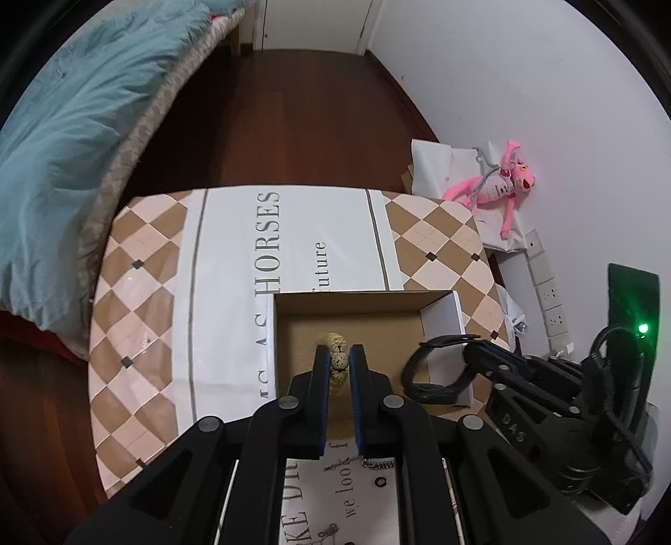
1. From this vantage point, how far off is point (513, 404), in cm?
10 cm.
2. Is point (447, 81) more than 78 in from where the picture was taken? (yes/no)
No.
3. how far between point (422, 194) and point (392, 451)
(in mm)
834 mm.
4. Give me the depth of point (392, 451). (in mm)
63 mm.
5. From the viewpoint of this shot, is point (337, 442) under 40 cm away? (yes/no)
Yes.
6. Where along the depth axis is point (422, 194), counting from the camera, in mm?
775 mm.
